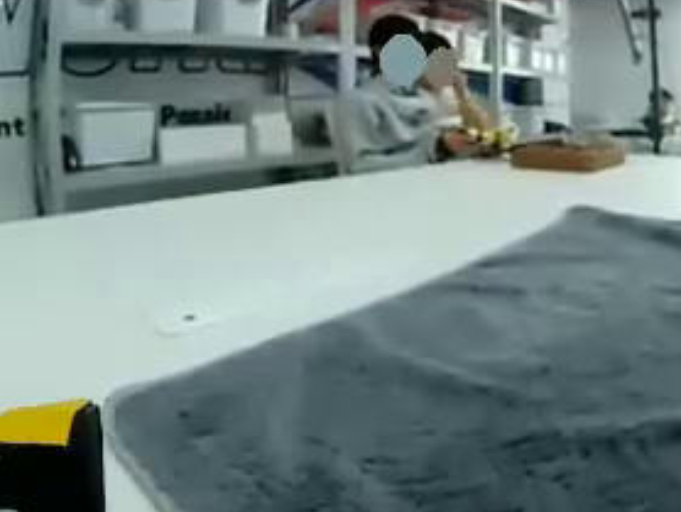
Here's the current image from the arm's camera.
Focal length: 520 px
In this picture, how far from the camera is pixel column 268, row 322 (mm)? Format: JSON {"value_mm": 403}
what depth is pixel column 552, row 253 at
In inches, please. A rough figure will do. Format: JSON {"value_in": 21}
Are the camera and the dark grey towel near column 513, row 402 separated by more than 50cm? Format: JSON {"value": false}
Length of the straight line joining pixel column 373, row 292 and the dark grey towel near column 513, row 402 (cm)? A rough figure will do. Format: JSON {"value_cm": 21}
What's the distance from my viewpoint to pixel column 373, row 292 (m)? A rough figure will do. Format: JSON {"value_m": 0.46}
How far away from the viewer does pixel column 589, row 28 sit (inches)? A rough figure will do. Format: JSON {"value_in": 209}
